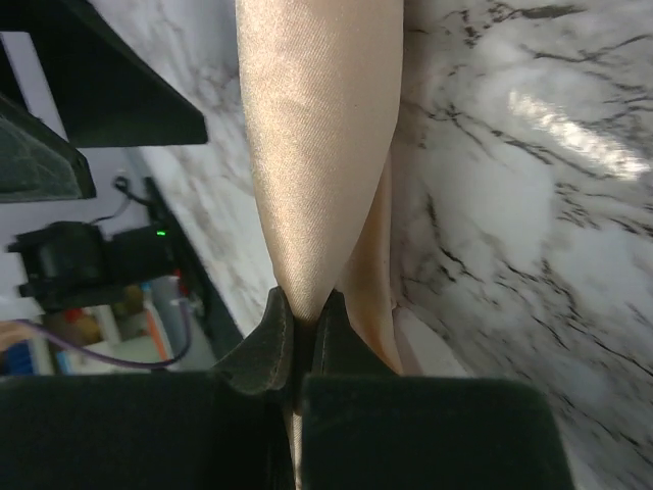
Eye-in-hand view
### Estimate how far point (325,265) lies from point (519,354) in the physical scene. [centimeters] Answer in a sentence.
It's about 6.1 cm.

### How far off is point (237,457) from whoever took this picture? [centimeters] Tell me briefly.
About 4.8 cm.

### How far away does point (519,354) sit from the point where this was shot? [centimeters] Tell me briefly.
11.4 cm, roughly.

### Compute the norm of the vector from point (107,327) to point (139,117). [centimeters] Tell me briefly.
approx 241.9 cm

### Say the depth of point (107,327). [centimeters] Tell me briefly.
Depth: 223.4 cm.

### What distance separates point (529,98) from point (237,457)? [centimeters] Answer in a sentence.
That's roughly 9.3 cm.

